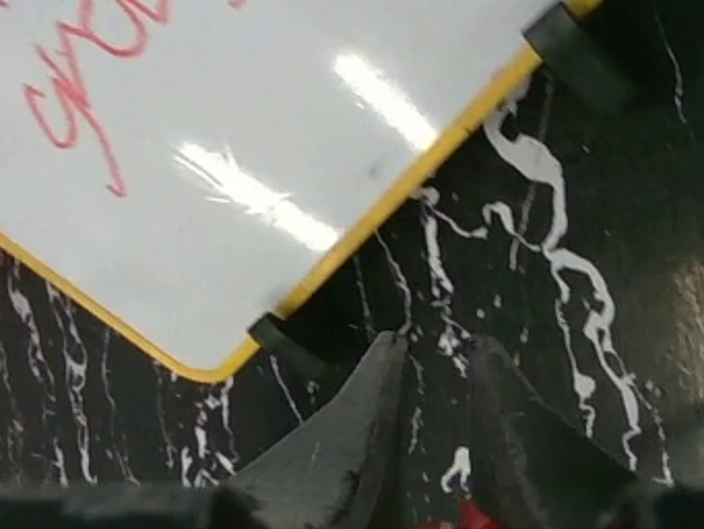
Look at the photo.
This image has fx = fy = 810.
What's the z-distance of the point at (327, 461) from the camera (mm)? It's roughly 89 millimeters from the lens.
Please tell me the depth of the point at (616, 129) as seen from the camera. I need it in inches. It's about 8.8 inches away.
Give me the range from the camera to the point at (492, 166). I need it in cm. It's roughly 25.6 centimeters from the lens.
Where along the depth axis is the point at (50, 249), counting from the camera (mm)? Somewhere near 324 millimeters.
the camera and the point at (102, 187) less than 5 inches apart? no
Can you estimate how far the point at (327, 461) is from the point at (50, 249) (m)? About 0.262 meters, straight-line.
